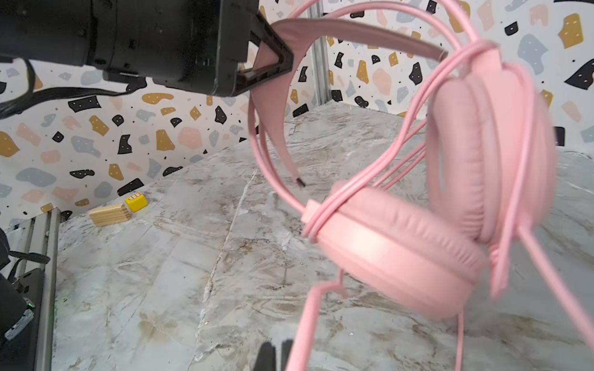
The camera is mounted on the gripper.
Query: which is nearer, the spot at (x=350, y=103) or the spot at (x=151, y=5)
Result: the spot at (x=151, y=5)
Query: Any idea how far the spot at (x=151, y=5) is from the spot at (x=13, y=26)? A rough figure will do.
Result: 6 cm
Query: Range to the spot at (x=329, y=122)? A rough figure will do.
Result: 73 cm
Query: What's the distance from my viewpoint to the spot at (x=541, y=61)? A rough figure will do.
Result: 49 cm
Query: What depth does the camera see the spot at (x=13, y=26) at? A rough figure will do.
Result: 12 cm
